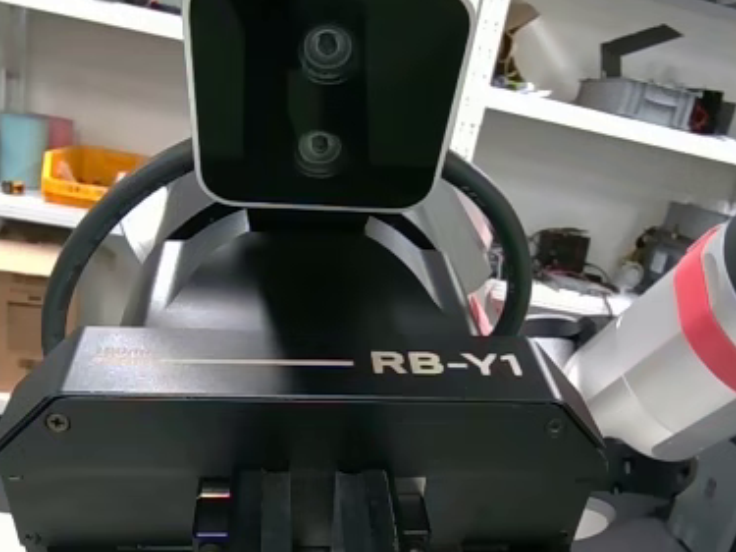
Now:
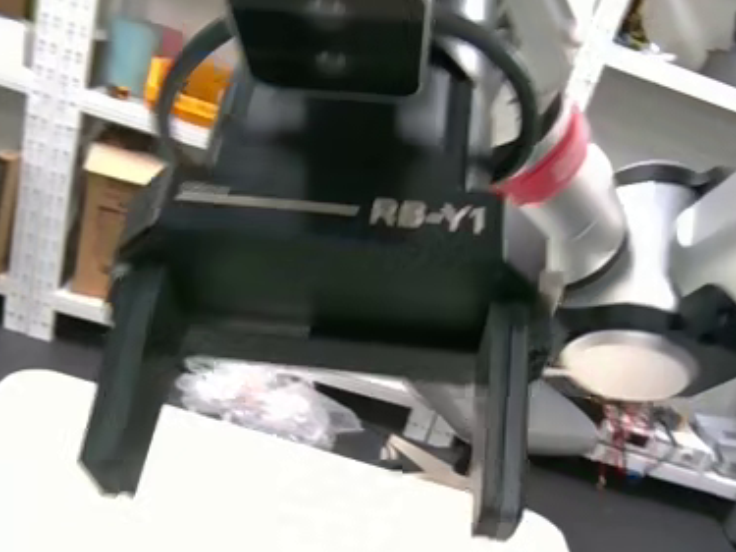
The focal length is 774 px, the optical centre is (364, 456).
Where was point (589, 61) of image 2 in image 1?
[471, 106]
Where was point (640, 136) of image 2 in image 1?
[531, 166]
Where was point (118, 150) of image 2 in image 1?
[21, 244]
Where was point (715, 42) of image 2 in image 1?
[585, 71]
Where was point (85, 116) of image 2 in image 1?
out of view
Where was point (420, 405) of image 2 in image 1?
hidden
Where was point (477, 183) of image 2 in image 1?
moved
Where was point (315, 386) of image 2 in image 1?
hidden
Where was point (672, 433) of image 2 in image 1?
hidden
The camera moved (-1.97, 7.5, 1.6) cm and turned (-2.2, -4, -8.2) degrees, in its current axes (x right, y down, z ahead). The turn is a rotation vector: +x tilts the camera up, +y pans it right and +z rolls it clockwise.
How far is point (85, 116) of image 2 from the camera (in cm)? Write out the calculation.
In image 1: out of view, so can't triangulate
Estimated depth ~ 233.5 cm
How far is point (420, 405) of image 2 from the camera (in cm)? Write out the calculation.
In image 1: hidden, so can't triangulate
Estimated depth ~ 275.7 cm
